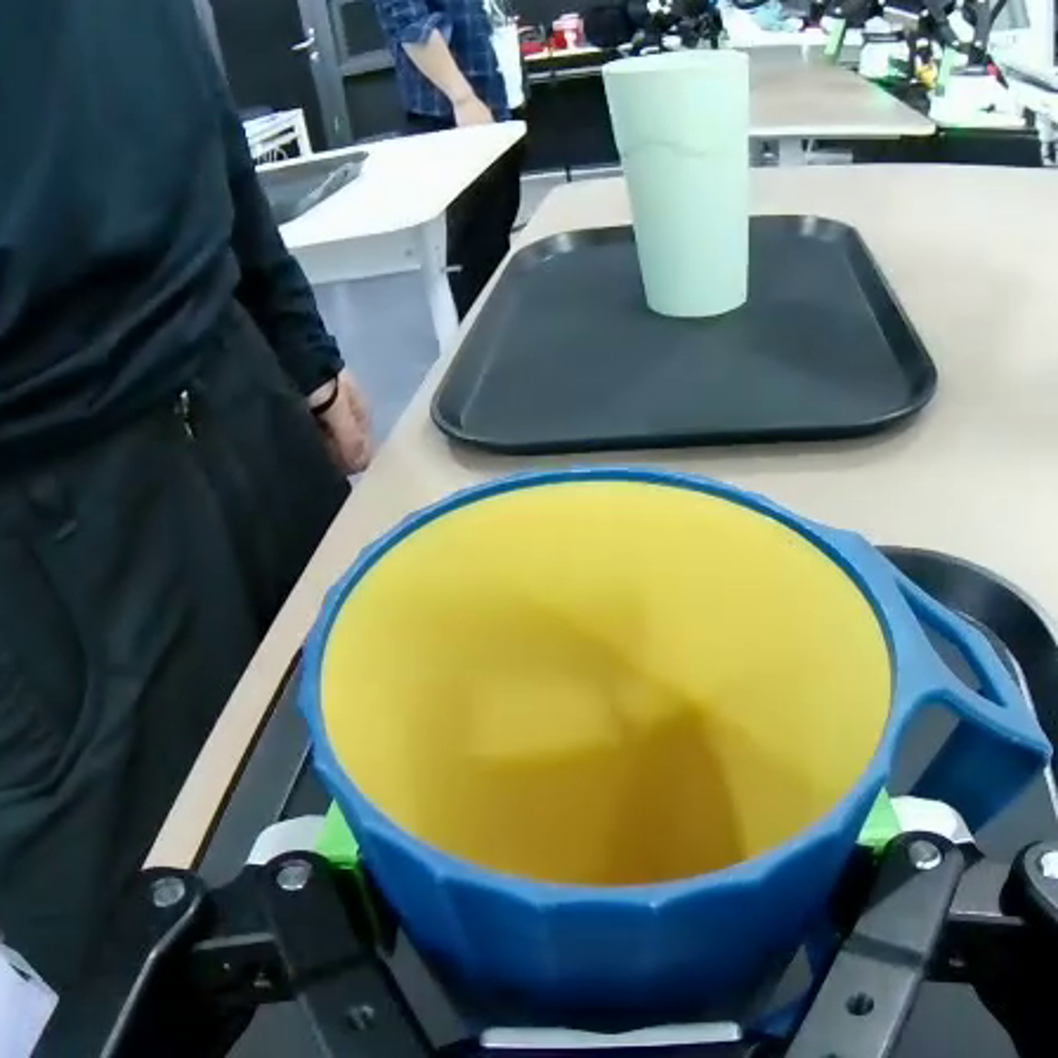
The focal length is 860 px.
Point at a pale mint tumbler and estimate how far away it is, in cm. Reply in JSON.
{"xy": [681, 107], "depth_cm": 44.9}
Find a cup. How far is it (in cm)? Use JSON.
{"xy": [612, 702], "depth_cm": 14.5}
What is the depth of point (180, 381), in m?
0.36
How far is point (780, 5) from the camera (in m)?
3.48
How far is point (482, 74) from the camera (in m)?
1.93
